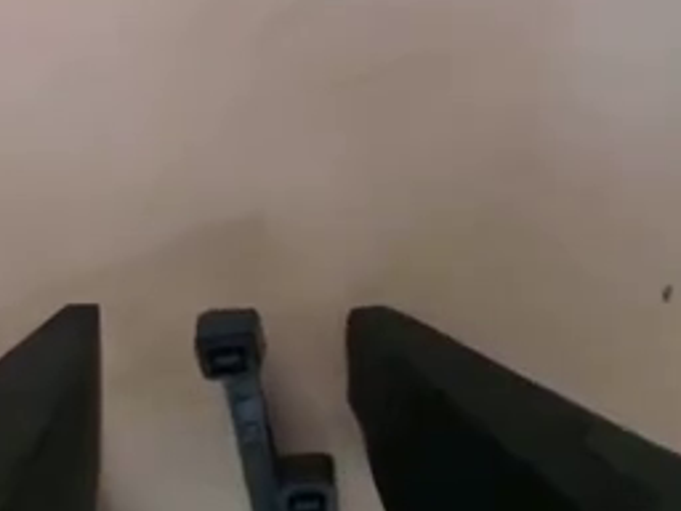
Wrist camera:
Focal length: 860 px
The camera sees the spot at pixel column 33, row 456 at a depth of 64 millimeters.
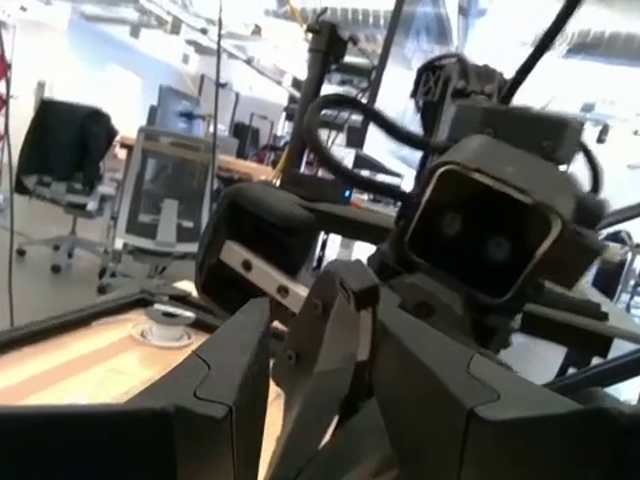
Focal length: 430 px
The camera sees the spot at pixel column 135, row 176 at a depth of 2230 millimeters.
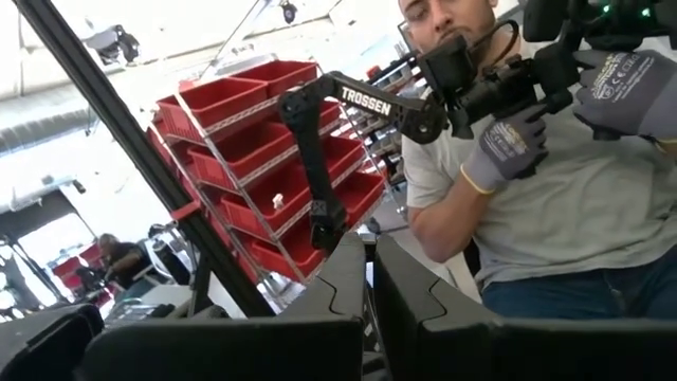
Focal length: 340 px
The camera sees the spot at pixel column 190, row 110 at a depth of 1774 millimeters.
